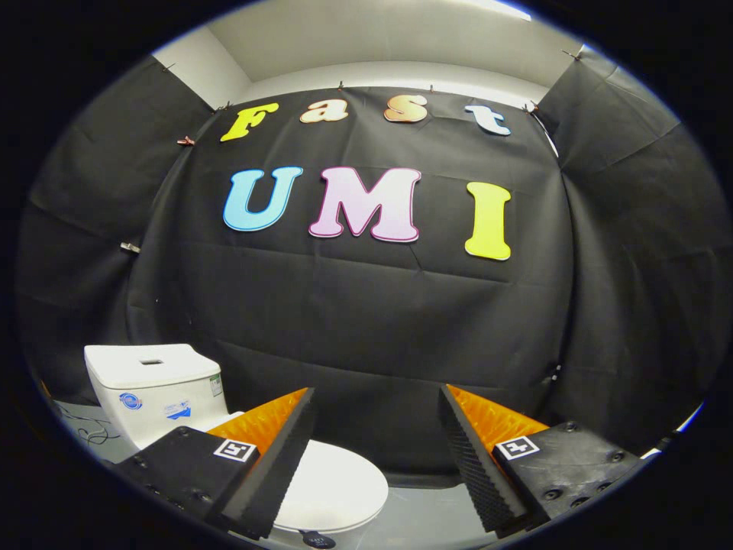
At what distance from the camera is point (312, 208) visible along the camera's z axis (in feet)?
2.862

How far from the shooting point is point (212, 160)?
104.0 centimetres

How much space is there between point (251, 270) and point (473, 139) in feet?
3.605

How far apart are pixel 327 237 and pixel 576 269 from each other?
907 millimetres

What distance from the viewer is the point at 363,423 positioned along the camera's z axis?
2.251ft

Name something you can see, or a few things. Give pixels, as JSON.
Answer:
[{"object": "white tank", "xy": [153, 389]}, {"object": "thin cable", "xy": [85, 432]}]

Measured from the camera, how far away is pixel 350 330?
759 millimetres

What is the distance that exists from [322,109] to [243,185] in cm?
61.3

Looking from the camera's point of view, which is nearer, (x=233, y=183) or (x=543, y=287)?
(x=543, y=287)

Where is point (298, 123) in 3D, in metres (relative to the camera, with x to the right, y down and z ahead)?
(-0.351, -0.877, 1.008)

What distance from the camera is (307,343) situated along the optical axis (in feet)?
2.518

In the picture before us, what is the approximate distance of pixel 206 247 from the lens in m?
0.910

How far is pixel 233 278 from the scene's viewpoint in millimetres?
857

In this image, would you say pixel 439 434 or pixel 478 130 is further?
pixel 478 130

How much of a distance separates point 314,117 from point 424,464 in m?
1.788

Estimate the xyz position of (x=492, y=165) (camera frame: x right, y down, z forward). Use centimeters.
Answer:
(49.9, -51.5, 82.6)

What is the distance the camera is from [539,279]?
70.5 centimetres

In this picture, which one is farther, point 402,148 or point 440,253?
point 402,148
